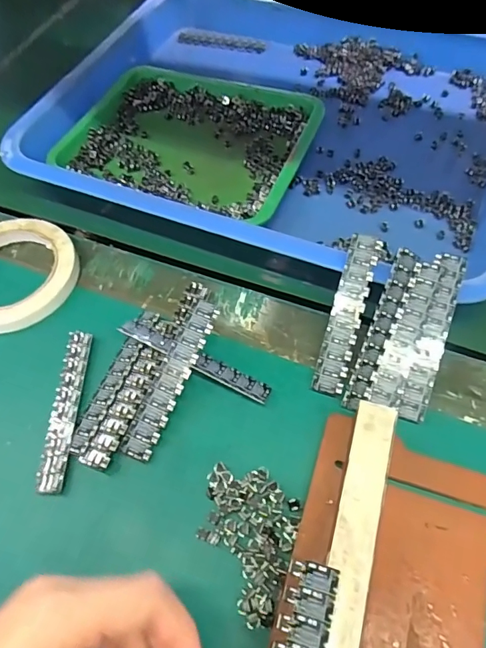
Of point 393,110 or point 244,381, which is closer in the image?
point 244,381

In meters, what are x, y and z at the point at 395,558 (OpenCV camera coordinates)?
(0.082, 0.126, 0.251)

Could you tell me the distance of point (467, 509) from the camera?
0.858ft

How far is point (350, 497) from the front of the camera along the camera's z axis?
0.24m

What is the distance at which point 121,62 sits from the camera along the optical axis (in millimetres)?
525

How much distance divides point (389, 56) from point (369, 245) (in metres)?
0.30

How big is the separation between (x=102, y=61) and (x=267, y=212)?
29.2 cm

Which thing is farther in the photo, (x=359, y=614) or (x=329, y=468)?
(x=329, y=468)

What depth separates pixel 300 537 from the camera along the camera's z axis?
256 millimetres

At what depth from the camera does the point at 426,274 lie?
0.992 feet

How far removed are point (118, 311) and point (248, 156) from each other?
18.8 cm

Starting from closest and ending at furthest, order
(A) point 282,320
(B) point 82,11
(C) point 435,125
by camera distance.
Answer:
(A) point 282,320 < (C) point 435,125 < (B) point 82,11

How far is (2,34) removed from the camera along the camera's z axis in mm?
820

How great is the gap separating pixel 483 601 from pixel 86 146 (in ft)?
1.51

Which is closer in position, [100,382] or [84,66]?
[100,382]

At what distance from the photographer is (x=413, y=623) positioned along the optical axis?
0.23 meters

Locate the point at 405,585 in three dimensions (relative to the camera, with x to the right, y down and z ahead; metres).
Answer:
(0.085, 0.137, 0.244)

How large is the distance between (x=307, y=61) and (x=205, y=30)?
0.14 metres

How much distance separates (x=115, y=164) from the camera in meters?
0.43

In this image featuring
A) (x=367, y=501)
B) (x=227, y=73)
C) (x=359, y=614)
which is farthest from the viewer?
(x=227, y=73)

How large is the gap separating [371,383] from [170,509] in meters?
0.14

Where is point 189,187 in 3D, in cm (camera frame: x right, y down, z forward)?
(-4.7, -12.0, 40.9)

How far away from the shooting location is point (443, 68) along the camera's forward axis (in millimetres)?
488
